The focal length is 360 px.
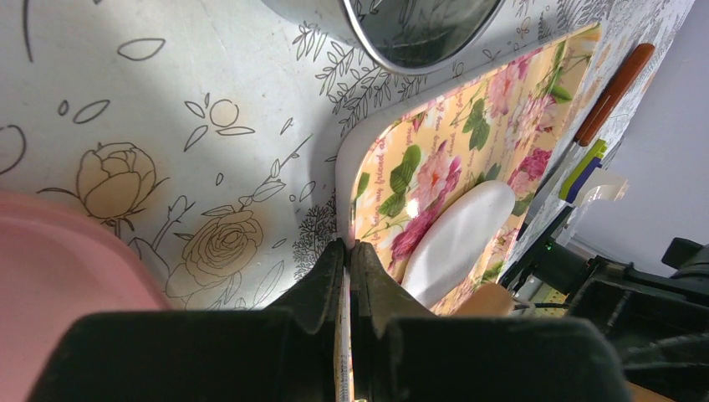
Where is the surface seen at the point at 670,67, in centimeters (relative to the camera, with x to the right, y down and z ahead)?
(50.7, -22.1, 57.4)

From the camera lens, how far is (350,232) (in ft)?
0.434

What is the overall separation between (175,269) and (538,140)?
0.893 ft

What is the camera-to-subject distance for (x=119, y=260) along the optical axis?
3.02 inches

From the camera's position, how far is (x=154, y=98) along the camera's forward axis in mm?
79

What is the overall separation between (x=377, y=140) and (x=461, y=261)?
0.163 m

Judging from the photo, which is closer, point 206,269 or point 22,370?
point 22,370

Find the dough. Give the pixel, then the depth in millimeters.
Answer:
[460,243], 240 millimeters

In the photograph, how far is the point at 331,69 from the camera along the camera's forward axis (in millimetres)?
109

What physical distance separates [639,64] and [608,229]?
0.551m

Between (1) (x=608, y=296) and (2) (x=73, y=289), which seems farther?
(1) (x=608, y=296)

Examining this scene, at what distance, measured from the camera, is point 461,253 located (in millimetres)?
248

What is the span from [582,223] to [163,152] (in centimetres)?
95.1

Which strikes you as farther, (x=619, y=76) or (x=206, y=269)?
(x=619, y=76)

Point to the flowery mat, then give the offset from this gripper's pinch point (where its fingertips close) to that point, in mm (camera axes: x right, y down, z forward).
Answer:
[435, 159], offset (41, -41, 27)

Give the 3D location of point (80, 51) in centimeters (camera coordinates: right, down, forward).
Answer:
(-5.1, -2.8, 6.6)

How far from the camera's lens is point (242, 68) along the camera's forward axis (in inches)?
3.52

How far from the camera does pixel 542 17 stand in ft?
0.624

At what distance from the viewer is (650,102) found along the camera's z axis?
2.035ft
